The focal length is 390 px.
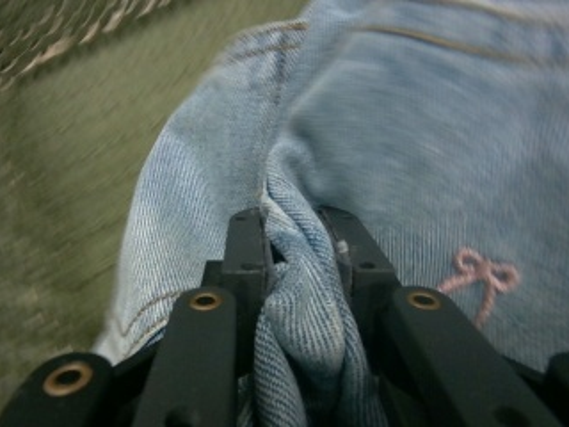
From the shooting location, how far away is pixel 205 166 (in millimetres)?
129

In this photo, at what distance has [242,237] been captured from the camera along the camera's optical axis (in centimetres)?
9.1

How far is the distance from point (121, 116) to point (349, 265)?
0.221 meters

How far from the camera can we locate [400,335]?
2.60 inches

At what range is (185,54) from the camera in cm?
26.6

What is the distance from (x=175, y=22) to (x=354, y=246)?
0.256m

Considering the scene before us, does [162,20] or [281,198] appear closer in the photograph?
[281,198]

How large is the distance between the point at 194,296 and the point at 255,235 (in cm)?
2.5

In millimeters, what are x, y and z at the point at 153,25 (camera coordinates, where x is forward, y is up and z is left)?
(275, 137, 95)

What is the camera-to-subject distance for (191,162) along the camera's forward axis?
129 mm

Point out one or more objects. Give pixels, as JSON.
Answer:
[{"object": "jeans", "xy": [461, 134]}]

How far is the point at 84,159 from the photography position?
0.784ft

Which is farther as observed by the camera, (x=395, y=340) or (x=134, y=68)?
(x=134, y=68)

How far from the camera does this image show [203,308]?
0.068m

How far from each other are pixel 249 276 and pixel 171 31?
0.254 metres

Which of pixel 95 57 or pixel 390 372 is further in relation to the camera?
pixel 95 57

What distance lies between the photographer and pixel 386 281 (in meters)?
0.080

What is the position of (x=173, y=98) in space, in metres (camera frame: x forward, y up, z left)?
(0.254, 0.077, 0.075)
